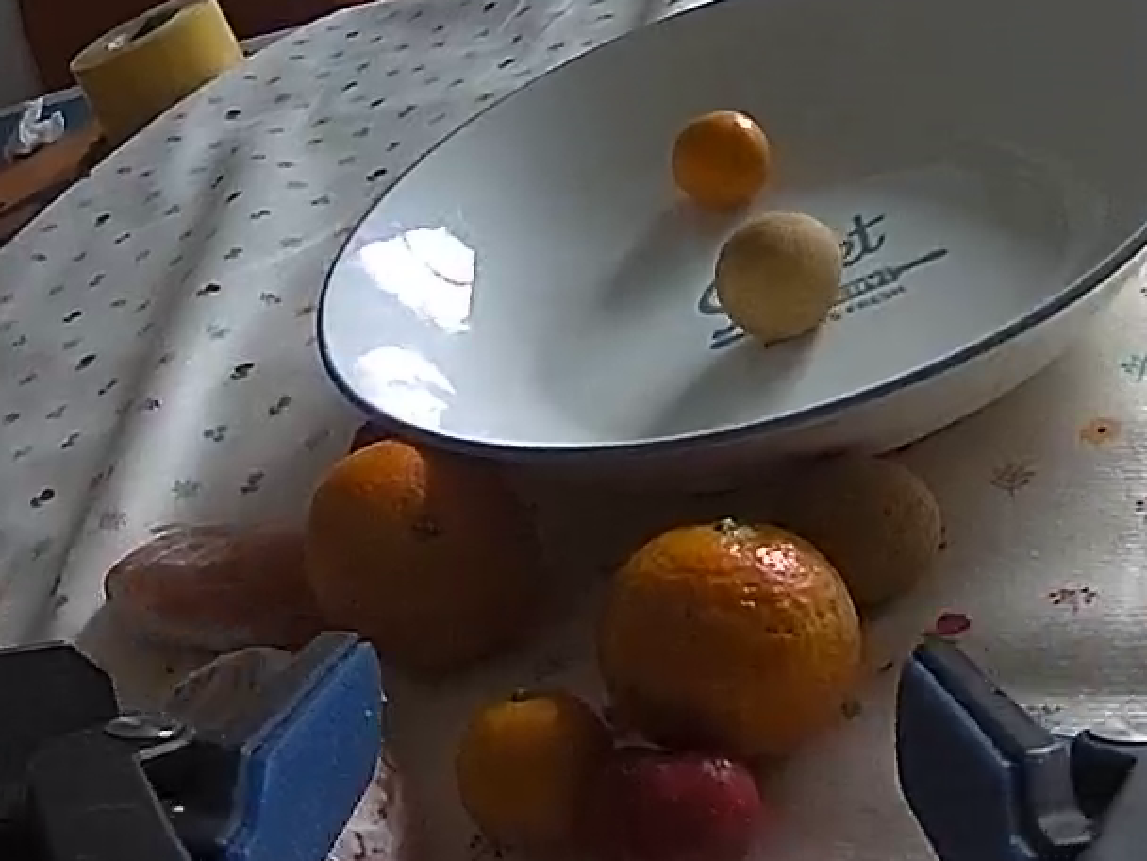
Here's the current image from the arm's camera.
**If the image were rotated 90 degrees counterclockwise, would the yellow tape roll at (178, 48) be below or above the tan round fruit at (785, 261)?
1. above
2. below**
2

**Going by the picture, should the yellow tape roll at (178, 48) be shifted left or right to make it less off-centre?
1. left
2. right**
2

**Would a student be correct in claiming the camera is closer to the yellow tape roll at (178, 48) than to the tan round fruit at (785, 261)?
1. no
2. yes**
1

